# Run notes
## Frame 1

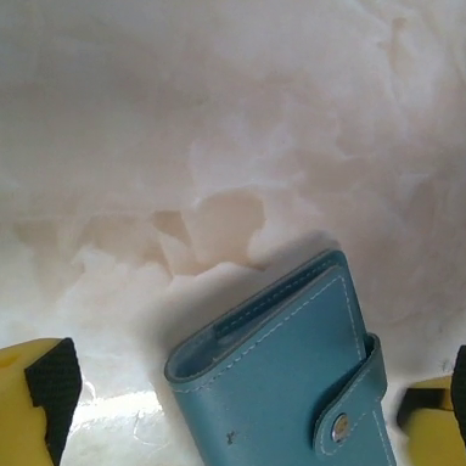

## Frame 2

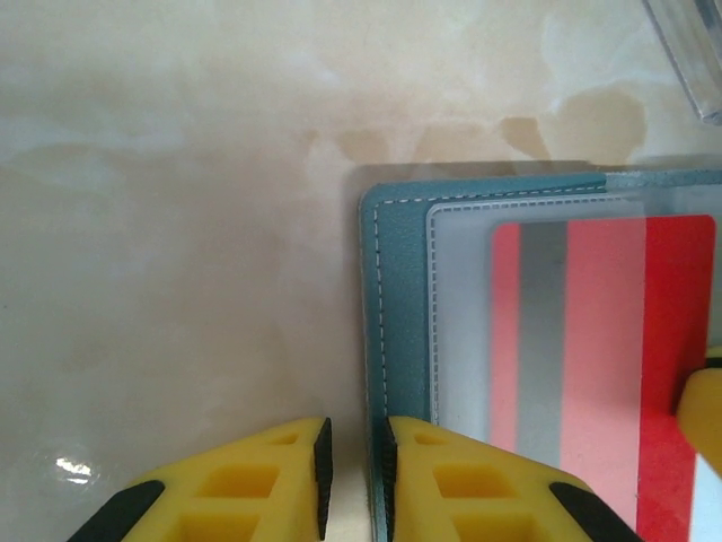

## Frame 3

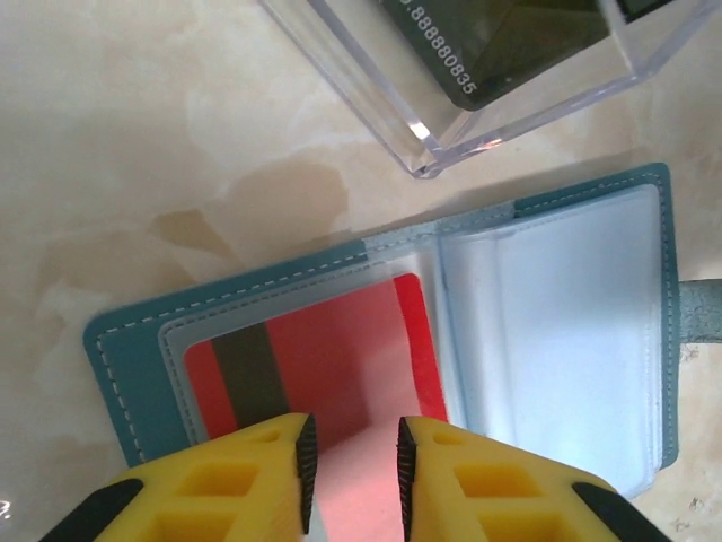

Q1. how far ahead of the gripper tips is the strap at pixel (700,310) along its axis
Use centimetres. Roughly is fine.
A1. 5 centimeters from the fingertips.

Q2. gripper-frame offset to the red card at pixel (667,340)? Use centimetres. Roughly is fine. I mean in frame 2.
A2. It needs 7 centimeters right, 1 centimeter up and 1 centimeter forward.

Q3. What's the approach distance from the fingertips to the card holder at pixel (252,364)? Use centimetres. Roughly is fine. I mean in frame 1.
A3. It's 4 centimeters.

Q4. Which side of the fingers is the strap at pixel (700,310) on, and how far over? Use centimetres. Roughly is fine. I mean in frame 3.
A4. For the strap at pixel (700,310): 11 centimeters right.

